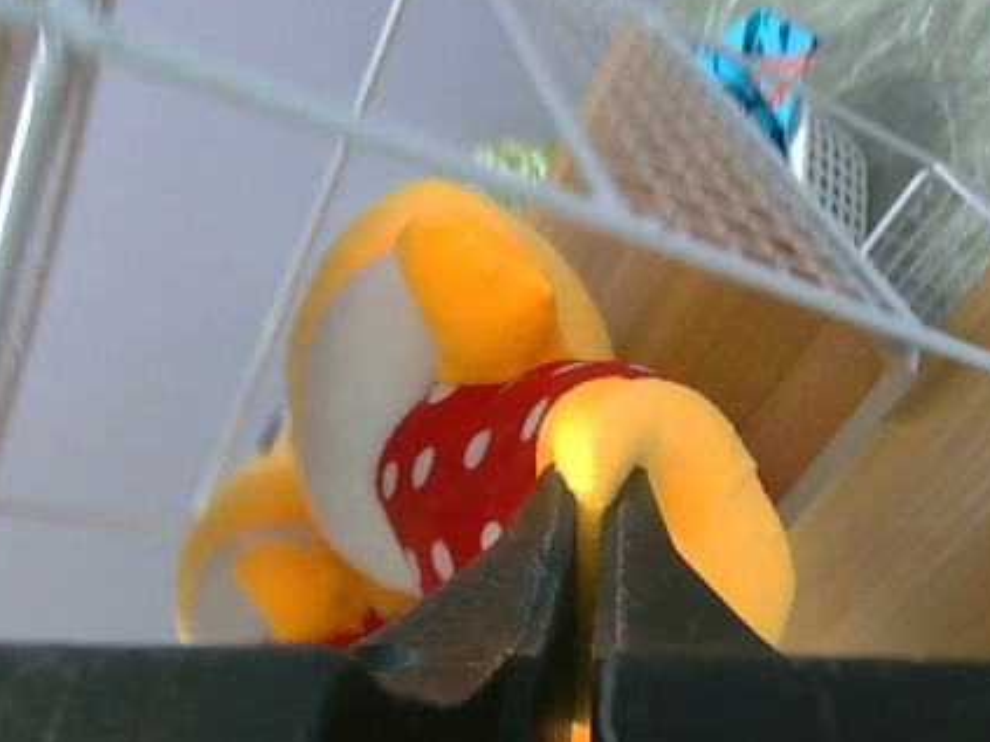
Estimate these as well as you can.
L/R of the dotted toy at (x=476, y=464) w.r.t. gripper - Left.
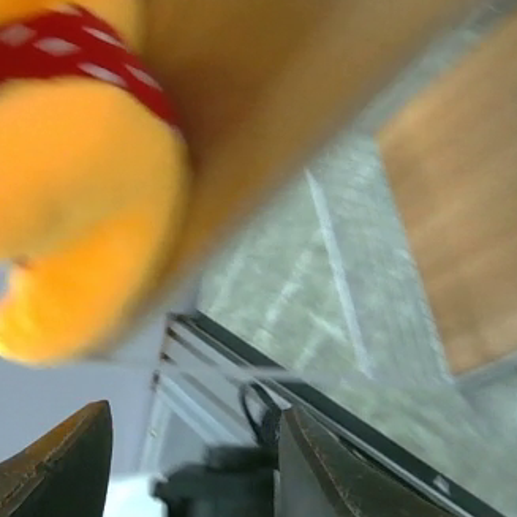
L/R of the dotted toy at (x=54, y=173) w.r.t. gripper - Left.
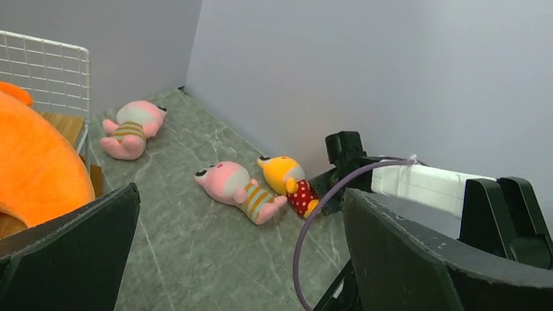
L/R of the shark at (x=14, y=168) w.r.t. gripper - Left.
